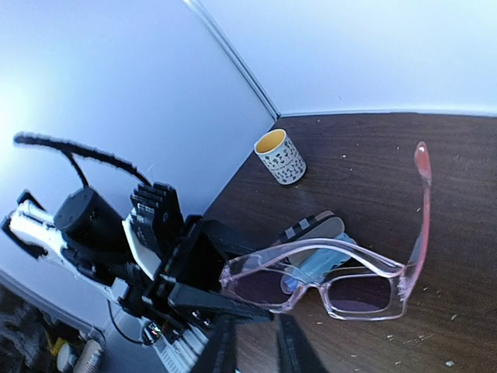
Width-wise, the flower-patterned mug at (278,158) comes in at 8.5 cm.
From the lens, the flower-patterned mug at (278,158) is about 61.4 cm away.
